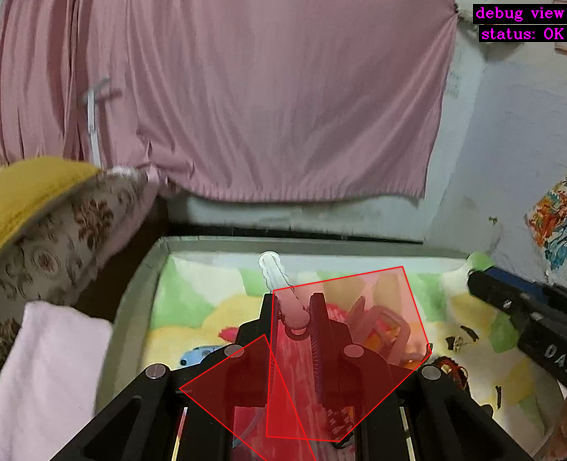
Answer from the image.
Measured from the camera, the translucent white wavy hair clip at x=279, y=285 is 5.2 inches away.
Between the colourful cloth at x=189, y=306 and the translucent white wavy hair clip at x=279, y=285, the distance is 3.9 inches.
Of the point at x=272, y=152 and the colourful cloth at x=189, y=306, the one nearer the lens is the colourful cloth at x=189, y=306.
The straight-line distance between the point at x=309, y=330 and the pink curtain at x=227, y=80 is 38.7 inches.
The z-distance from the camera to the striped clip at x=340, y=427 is 4.8 inches.
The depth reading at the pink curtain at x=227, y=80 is 33.3 inches.
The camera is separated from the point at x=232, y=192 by 43.7 inches.
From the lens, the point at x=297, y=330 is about 4.7 inches away.
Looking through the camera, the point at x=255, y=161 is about 41.5 inches away.
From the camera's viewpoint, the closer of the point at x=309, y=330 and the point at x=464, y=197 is the point at x=309, y=330.
